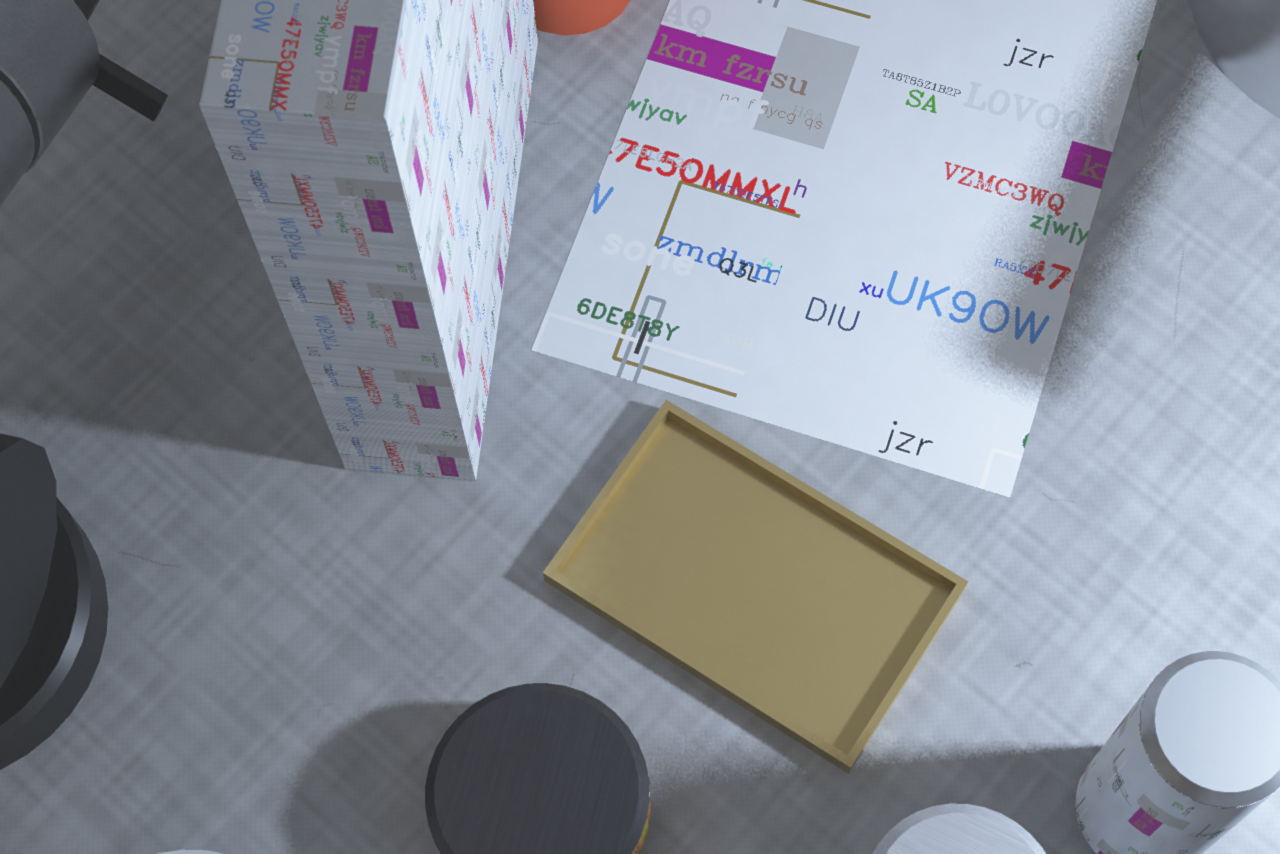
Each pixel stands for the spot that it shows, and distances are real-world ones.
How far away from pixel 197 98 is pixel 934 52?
1.089 ft

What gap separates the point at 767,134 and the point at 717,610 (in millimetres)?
222

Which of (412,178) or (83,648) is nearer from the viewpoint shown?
(412,178)

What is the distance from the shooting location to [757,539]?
0.870 meters

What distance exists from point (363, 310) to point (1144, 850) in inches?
13.48

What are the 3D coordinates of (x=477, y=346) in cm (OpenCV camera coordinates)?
(-6.5, -3.2, 85.2)

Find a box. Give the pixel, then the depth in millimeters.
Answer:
[381, 202], 662 millimeters

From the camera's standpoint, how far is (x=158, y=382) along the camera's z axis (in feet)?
2.967

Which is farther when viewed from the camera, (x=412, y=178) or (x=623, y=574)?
(x=623, y=574)

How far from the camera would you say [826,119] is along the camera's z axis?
0.947 meters

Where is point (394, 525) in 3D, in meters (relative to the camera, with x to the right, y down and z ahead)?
(-0.101, 0.041, 0.878)

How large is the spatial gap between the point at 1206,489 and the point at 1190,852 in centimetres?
17.1

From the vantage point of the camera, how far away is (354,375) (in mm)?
793

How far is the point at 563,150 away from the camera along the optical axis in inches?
37.15

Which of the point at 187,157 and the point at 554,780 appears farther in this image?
the point at 187,157

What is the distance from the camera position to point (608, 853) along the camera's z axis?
2.593 feet

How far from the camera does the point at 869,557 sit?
866mm

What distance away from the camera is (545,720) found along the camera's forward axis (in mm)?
810
